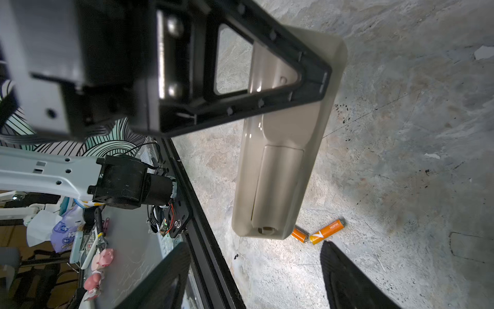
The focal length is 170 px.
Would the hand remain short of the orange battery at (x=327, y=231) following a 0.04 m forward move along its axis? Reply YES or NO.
YES
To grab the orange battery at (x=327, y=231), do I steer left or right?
right
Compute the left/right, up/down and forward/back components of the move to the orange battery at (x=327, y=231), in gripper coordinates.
right by 0.088 m, down by 0.082 m and forward by 0.081 m
